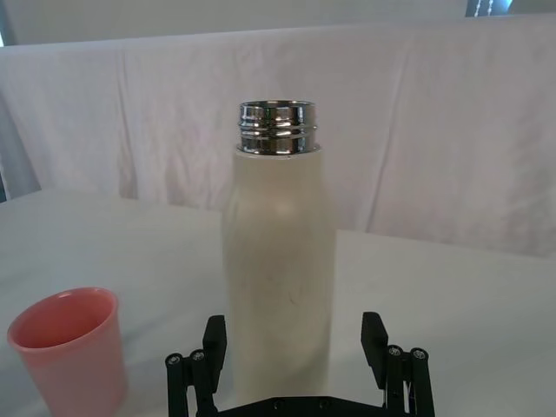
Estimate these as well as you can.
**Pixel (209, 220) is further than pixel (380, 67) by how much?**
10.9cm farther.

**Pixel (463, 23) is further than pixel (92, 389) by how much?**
21.6cm farther.

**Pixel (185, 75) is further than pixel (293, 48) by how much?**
8.8cm farther.

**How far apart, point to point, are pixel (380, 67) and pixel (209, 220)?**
They're about 37.3cm apart.

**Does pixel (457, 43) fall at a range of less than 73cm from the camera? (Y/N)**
Y

